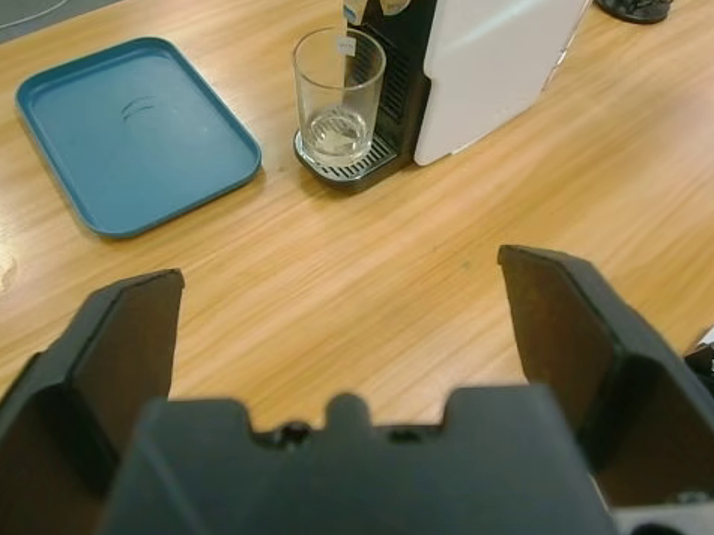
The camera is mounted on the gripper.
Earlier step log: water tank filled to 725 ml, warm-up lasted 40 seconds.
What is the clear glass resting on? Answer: The machine's slotted black drip tray
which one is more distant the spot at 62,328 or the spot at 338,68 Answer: The spot at 338,68
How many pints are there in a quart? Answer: There are two pints in a quart.
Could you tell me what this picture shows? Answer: An open gripper is held over a wooden table with a blue tray and a clear glass standing on the base of a black and white machine.
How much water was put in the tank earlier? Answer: The tank was filled to 725 ml.
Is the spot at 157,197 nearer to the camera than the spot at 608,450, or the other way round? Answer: The spot at 608,450
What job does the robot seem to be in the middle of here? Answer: It seems to be getting ready to handle something on the table, perhaps the glass at the drink machine, with its gripper open and empty.
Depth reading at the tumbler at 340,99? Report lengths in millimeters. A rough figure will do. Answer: ~352 millimeters
